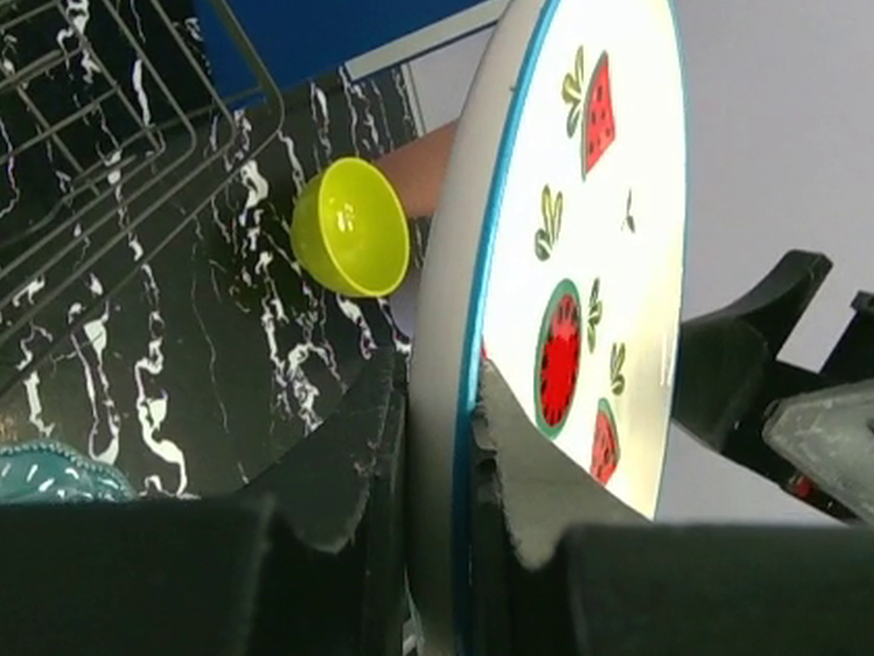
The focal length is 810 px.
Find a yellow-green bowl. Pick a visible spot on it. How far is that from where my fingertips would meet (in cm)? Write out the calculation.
Where the fingertips would meet: pixel (443, 362), depth: about 14.9 cm
Yellow-green bowl: pixel (351, 229), depth: about 67.0 cm
Ahead = object depth - fingertip depth = 67.0 - 14.9 = 52.1 cm
Right of the fingertips: about -8.2 cm
Down from the fingertips: about -4.2 cm
Straight-line distance = sqrt(ahead^2 + right^2 + down^2) = sqrt(52.1^2 + (-8.2)^2 + (-4.2)^2) = 52.9 cm
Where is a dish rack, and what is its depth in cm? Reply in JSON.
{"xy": [9, 125], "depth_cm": 46.7}
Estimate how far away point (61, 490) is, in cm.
42.2
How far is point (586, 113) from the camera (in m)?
0.207
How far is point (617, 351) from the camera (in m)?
0.254
